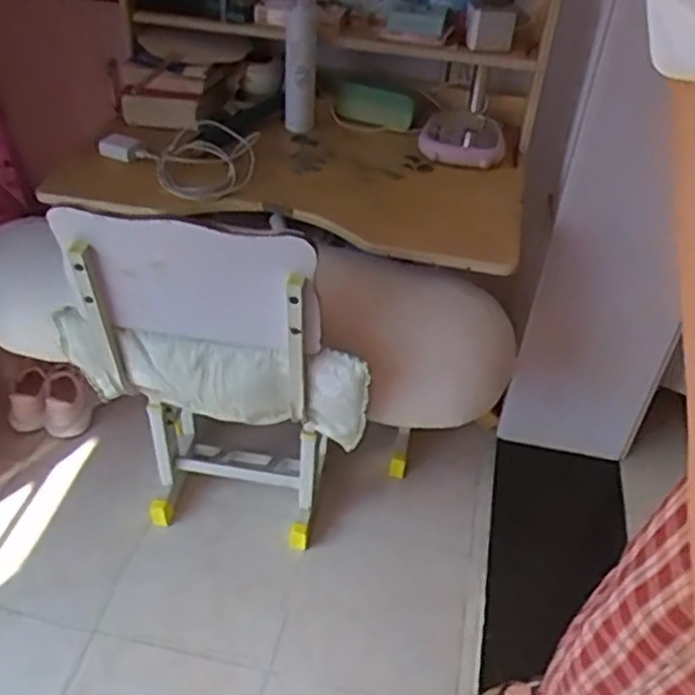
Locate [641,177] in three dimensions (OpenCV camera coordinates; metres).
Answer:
(0.487, -0.281, 1.229)

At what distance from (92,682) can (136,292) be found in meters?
0.63

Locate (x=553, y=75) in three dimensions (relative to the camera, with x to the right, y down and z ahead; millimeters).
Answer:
(348, -460, 1258)

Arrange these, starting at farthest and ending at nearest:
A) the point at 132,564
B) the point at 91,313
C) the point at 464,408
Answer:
1. the point at 132,564
2. the point at 464,408
3. the point at 91,313

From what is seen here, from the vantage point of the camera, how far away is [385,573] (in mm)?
1338

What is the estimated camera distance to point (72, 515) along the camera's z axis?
1392 millimetres

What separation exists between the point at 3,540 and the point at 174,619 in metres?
0.35

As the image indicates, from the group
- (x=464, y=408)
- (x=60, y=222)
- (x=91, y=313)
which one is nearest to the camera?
(x=60, y=222)

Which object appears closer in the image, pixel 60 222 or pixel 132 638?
pixel 60 222

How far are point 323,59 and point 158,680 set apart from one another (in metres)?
1.07

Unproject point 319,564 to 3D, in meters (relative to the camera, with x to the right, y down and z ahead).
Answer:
(-0.050, 0.389, 1.336)

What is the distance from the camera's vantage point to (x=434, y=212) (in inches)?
48.76

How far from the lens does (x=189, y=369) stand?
3.478ft

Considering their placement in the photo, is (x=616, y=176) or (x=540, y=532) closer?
(x=616, y=176)

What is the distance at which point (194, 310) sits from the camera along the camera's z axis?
99.1 cm

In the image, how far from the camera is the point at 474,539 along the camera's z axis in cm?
139.0

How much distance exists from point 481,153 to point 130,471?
903mm

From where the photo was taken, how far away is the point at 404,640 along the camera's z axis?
1.25m

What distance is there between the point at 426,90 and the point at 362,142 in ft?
0.56

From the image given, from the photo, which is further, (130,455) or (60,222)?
(130,455)

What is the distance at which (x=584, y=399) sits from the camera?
142.4 cm

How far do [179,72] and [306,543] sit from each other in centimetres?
86.3

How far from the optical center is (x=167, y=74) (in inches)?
49.89
